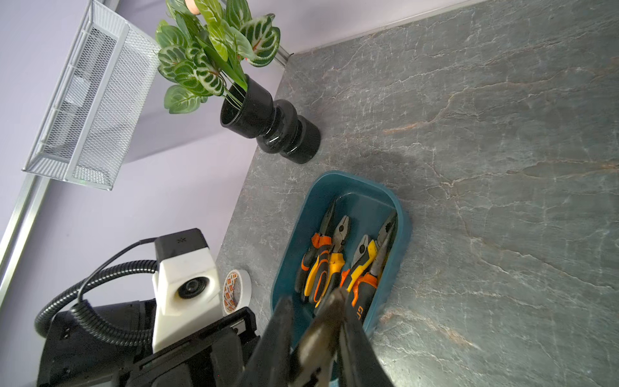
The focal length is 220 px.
point (472, 367) camera depth: 224 mm
3D dist point (312, 340) to the storage box near (334, 187): 289 mm
viewer distance to the storage box near (334, 187): 356 mm
point-to-point distance point (451, 148)–point (174, 320): 338 mm
point (452, 257) distance to camera: 258 mm
camera-to-point (366, 344) distance: 68 mm
